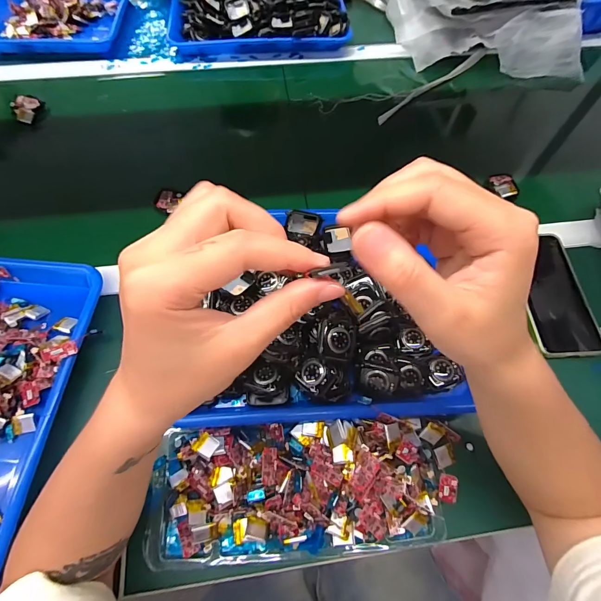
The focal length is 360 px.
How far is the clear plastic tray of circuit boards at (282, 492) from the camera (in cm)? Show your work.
Endpoints: (150, 504), (457, 480)
Physical size: about 27.5 cm
Apparent size = sqrt((457 - 150)^2 + (504 - 480)^2) = 308 px
Depth = focal length * physical size / apparent size = 360 * 27.5 / 308 = 32.1 cm
